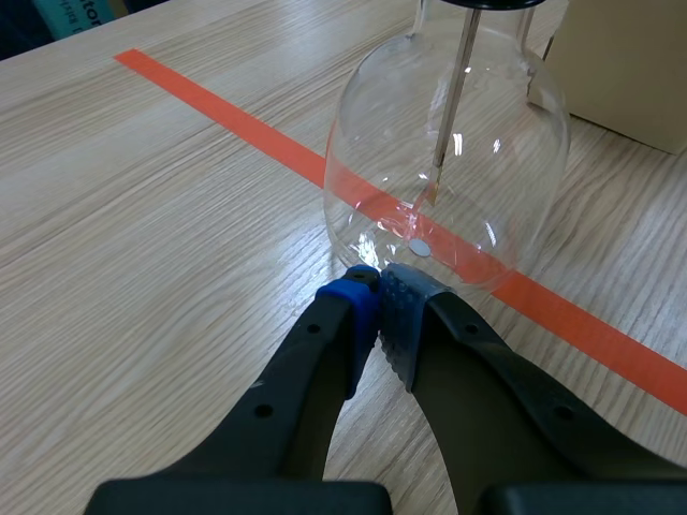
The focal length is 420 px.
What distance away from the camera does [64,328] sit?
18.3 centimetres

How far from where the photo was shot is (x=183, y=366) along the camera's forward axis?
0.564ft

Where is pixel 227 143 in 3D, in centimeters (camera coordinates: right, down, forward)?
(-7.4, -7.7, 26.0)

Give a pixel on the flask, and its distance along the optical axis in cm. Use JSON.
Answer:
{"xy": [444, 161], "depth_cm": 13.8}

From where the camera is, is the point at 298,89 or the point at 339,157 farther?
the point at 298,89

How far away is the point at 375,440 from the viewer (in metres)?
0.153

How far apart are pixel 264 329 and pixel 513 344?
105 millimetres

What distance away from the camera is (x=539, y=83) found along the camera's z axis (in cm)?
13.5

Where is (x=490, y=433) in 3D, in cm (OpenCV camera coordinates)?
(2.7, 3.1, 7.9)

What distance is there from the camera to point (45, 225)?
0.220 m

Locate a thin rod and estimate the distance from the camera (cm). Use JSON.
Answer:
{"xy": [451, 106], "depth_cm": 13.0}

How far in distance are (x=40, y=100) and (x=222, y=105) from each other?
131mm

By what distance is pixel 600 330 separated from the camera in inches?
7.07

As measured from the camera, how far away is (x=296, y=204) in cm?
22.7

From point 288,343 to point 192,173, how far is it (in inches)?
7.41

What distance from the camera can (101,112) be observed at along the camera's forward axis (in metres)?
0.284

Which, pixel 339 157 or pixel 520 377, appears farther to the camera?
pixel 339 157

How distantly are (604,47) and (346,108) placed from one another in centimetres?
18.7

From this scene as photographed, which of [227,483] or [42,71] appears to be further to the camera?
[42,71]
